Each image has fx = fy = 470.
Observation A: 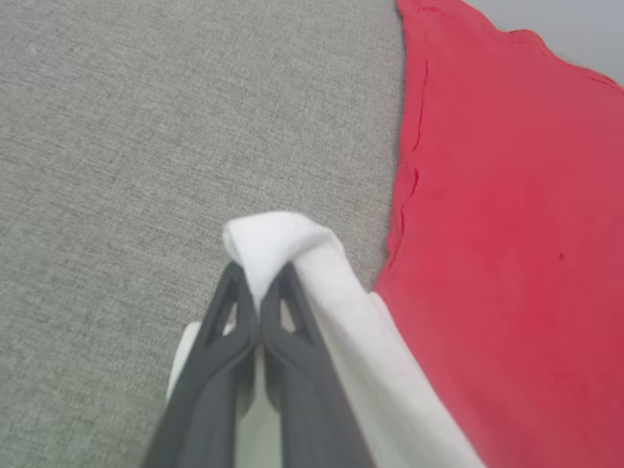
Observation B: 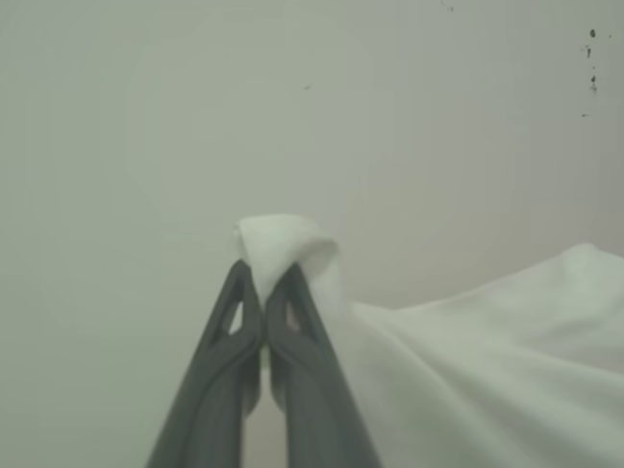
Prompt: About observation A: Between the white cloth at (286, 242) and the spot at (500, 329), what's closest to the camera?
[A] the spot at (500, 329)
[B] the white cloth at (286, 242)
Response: B

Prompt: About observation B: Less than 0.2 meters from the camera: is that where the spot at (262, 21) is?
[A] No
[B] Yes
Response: A

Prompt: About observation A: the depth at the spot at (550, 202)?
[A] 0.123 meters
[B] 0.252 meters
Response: B

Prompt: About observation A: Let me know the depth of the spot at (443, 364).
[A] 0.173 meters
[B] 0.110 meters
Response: A

